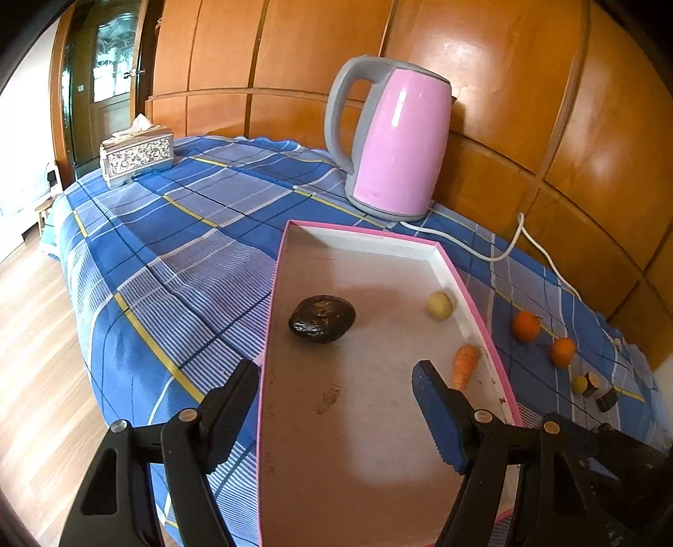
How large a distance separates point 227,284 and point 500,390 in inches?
10.33

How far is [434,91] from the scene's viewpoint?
248 millimetres

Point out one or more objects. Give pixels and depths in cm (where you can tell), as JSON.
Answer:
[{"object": "pink kettle", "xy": [390, 143], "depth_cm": 30.5}, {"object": "tissue box", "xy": [136, 154], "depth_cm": 35.4}, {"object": "wooden floor", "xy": [38, 337]}]

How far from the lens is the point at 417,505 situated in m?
0.122

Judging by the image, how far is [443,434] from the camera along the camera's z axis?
0.239 feet

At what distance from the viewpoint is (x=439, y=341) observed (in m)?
0.226

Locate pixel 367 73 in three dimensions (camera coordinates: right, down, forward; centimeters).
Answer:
(4.4, -29.1, 24.8)

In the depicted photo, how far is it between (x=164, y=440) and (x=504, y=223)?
0.596 metres

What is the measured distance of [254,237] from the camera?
29.5cm

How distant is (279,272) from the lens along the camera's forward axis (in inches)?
8.78

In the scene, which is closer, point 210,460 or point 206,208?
point 210,460

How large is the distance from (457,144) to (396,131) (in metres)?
0.219

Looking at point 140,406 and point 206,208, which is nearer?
point 140,406

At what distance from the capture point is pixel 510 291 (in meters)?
0.321

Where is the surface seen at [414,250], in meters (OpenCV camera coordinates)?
(0.098, -0.052, 0.303)

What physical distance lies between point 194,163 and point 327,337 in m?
0.525

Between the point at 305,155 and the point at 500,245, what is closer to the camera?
the point at 500,245

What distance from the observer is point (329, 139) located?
1.039 ft
